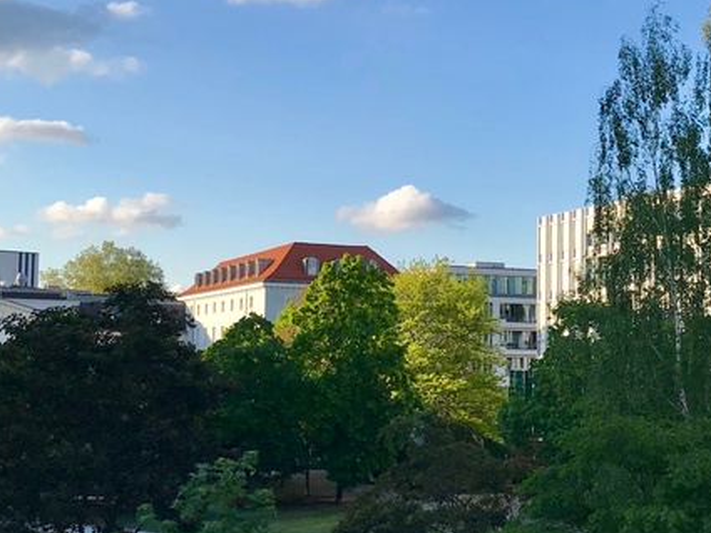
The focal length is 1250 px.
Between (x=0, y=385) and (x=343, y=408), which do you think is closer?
(x=0, y=385)

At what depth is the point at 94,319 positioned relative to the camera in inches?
1281

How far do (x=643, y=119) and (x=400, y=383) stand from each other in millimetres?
27293

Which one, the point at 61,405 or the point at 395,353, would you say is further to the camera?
the point at 395,353

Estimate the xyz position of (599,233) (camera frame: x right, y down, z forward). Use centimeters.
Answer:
(613, -85, 3134)

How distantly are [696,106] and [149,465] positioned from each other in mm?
16180

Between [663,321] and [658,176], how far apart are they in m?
3.70

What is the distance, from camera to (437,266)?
233ft

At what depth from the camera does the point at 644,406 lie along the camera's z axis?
28.1 meters

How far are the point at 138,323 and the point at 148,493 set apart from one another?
14.8 ft

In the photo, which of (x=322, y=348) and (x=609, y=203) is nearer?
(x=609, y=203)

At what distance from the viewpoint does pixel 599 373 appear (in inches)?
1146

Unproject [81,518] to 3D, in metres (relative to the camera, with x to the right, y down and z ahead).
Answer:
(-6.49, 5.99, 29.89)

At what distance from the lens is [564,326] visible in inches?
1643

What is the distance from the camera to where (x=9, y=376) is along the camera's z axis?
31.1m

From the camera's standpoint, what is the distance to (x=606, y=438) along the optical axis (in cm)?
1988

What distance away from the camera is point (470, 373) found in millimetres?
66003

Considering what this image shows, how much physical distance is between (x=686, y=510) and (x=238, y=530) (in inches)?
276

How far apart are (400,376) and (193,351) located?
76.6 feet

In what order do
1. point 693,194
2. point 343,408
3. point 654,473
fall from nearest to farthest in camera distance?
point 654,473 → point 693,194 → point 343,408

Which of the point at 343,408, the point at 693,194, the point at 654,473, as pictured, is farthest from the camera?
the point at 343,408

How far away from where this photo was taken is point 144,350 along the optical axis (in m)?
32.4

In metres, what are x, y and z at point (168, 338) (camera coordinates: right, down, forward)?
(-4.87, 1.89, 33.08)
